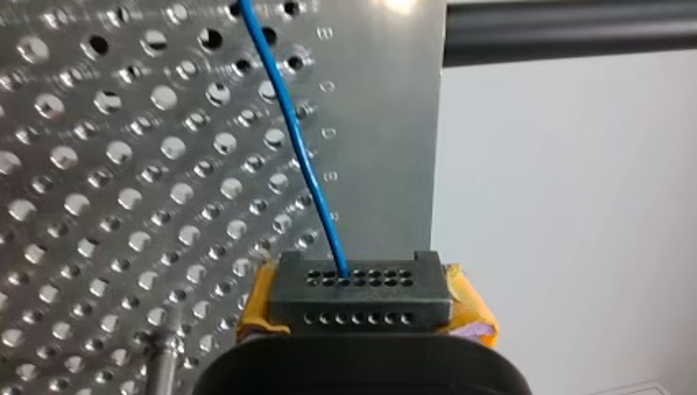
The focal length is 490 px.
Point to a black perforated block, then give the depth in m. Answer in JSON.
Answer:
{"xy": [362, 297], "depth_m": 0.108}

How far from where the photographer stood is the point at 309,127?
0.677 ft

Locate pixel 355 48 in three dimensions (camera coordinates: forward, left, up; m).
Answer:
(0.197, -0.002, 0.065)

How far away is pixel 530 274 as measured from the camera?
3.756 feet

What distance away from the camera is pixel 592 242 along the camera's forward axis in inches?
45.26

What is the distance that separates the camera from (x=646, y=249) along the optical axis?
3.958 ft

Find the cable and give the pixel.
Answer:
(300,155)

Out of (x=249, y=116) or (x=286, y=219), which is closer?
(x=249, y=116)

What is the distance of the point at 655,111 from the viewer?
106.1 cm

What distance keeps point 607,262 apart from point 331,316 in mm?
1252

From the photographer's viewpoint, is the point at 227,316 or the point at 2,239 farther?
the point at 227,316

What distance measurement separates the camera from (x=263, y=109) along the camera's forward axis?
0.653 ft

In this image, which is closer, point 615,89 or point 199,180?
point 199,180

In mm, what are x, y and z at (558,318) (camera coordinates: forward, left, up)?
(1244, -519, -267)

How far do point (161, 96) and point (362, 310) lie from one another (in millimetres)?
128

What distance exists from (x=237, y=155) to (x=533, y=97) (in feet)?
2.848

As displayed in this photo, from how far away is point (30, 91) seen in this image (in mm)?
178

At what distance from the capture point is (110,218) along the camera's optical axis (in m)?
0.206

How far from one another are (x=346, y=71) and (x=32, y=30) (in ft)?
0.367
